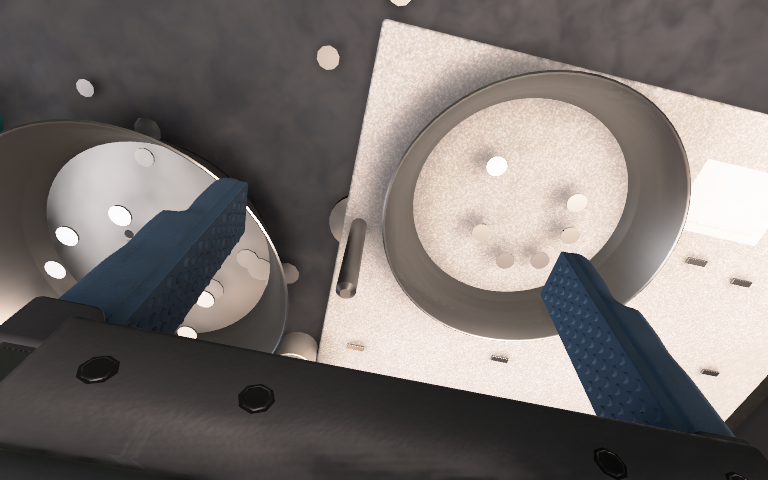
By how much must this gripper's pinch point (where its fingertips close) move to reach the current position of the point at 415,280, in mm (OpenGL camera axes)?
(32, -49, -368)

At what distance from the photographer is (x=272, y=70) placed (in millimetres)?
458

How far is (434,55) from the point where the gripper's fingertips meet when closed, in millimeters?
341

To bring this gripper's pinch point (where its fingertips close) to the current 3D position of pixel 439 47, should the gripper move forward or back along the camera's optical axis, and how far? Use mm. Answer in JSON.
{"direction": "forward", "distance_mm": 277}

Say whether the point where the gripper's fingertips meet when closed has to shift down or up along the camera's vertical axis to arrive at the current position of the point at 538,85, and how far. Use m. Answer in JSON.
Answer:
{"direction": "up", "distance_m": 0.150}

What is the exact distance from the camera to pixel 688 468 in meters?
0.06

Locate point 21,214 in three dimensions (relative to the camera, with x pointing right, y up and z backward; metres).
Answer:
(-0.443, 0.031, -0.521)

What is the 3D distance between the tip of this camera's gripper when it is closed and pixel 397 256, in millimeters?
345

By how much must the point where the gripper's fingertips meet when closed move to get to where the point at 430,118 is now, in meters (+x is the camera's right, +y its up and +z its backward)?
(0.044, 0.133, -0.311)

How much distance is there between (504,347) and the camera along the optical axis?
0.62 m

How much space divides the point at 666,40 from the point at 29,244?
774 millimetres

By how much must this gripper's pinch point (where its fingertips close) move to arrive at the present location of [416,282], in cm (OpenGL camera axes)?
(3.3, -5.2, -36.8)

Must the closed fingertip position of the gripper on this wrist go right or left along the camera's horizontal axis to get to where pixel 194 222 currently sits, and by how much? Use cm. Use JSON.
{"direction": "left", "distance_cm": 5.7}

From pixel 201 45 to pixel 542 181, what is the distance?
0.40 meters

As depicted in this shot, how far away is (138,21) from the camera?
0.44 m

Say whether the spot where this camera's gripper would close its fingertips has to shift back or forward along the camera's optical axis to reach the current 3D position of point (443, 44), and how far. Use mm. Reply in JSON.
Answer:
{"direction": "forward", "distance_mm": 275}

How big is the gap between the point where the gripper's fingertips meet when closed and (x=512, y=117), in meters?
0.36

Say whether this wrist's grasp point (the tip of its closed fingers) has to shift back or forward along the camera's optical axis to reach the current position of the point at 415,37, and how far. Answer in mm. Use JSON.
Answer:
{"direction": "forward", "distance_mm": 273}

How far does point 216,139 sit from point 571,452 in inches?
20.14

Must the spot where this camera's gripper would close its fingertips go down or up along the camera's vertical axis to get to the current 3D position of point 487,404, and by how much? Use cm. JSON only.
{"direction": "down", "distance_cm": 2.5}
